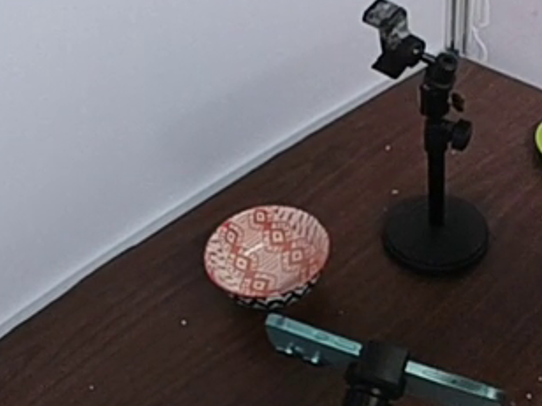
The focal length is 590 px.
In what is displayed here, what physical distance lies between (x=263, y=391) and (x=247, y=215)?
17.9cm

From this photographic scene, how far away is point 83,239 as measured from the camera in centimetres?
65.5

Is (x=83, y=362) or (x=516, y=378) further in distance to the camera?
(x=83, y=362)

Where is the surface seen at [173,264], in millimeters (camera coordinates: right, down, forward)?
(-106, 66, 635)

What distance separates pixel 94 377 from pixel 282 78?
43.2cm

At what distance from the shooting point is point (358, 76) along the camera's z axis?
84.3 cm

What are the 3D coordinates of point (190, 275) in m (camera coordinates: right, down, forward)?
(-0.085, 0.075, 0.620)

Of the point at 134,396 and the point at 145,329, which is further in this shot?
the point at 145,329

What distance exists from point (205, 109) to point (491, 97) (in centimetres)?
40.7

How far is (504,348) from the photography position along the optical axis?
491 mm

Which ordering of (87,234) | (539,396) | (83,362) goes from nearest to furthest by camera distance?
(539,396)
(83,362)
(87,234)

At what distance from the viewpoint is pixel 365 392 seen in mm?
319

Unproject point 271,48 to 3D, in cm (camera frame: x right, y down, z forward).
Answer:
(-0.1, -19.2, 71.8)

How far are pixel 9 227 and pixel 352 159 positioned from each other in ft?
1.347

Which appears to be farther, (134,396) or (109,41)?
(109,41)

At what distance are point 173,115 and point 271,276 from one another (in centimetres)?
22.1

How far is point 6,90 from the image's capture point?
52.4 cm

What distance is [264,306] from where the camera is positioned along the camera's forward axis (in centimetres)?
53.5

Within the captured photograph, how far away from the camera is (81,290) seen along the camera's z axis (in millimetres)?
626

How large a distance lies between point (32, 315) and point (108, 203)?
15.2 centimetres

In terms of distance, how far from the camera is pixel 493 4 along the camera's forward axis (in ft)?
2.858

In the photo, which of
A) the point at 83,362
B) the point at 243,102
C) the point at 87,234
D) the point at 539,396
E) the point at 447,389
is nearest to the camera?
the point at 447,389

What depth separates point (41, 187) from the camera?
59.3cm
